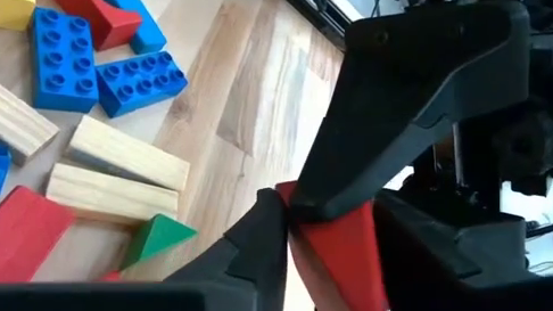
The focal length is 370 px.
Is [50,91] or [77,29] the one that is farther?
[77,29]

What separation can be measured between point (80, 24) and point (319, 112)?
0.889 ft

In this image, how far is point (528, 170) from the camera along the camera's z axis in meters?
0.133

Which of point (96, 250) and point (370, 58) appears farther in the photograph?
point (96, 250)

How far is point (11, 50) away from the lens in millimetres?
237

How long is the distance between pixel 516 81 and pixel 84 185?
0.214m

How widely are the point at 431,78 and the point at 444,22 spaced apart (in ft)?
0.063

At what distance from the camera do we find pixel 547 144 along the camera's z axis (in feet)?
0.423

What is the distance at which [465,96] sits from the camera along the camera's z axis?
105mm

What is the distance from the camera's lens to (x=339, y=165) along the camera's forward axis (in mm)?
95

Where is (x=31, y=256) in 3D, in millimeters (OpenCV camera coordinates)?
(-109, 45, 173)

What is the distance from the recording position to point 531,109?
12.8 centimetres

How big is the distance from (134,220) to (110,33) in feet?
0.437

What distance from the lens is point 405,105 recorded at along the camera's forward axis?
10.3 centimetres

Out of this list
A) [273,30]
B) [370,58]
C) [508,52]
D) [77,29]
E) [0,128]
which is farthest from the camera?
[273,30]

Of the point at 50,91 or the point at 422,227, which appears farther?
the point at 50,91

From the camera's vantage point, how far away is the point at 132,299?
0.036 meters

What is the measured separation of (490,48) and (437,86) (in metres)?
0.018

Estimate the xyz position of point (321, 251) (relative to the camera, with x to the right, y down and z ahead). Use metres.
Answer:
(0.011, 0.023, 0.089)

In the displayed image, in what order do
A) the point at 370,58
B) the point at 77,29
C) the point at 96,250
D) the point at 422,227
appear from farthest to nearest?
the point at 77,29 → the point at 96,250 → the point at 370,58 → the point at 422,227

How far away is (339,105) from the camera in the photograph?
0.382 feet

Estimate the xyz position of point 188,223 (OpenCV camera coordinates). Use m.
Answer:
(-0.061, 0.048, 0.267)

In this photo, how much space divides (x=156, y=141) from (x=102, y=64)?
0.064 meters
